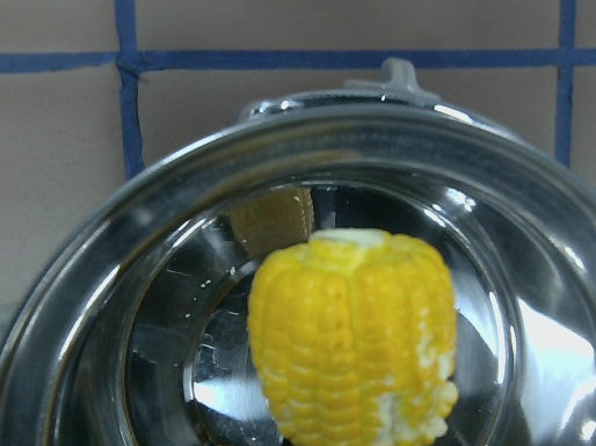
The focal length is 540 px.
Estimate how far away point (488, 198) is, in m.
0.176
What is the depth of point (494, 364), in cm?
25.9
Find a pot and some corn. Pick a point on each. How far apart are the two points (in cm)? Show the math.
Pot: pixel (124, 401), depth ≈ 23.5 cm
Corn: pixel (350, 322), depth ≈ 12.2 cm
Difference in the image plane ≈ 10.3 cm
Depth difference = 23.5 - 12.2 = 11.3 cm
Distance = √(difference in the image plane² + depth difference²) = √(10.3² + 11.3²) = 15.3 cm
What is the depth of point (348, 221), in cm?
23.8
